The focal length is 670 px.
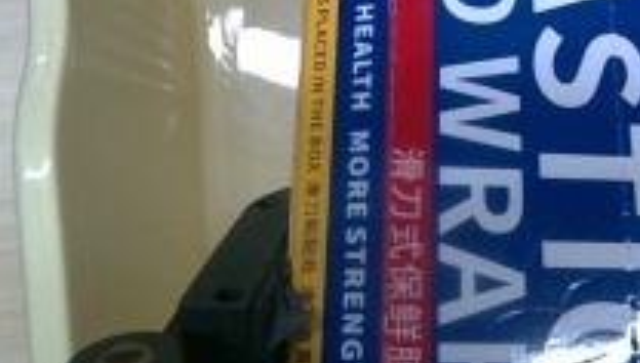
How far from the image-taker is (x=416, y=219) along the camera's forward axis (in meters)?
0.084

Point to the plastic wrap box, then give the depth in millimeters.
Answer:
(524, 192), 84 millimeters

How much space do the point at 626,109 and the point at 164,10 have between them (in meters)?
0.228

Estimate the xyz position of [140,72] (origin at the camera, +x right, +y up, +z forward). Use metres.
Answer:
(-0.061, 0.038, 0.244)

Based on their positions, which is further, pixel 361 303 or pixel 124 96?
pixel 124 96

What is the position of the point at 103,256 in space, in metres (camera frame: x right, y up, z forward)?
(-0.059, -0.021, 0.197)

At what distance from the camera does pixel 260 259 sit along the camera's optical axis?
0.082m

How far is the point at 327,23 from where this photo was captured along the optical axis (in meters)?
0.093

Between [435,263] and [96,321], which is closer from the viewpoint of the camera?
[435,263]

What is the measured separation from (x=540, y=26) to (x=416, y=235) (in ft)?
0.113

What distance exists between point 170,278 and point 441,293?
191 millimetres

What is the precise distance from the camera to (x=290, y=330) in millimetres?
81

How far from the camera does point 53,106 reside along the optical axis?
176mm

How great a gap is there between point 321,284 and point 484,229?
0.85 inches

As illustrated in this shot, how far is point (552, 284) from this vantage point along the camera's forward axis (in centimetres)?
8.0

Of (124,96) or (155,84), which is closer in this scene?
(124,96)

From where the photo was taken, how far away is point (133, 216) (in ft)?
0.737

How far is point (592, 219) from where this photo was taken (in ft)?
0.268
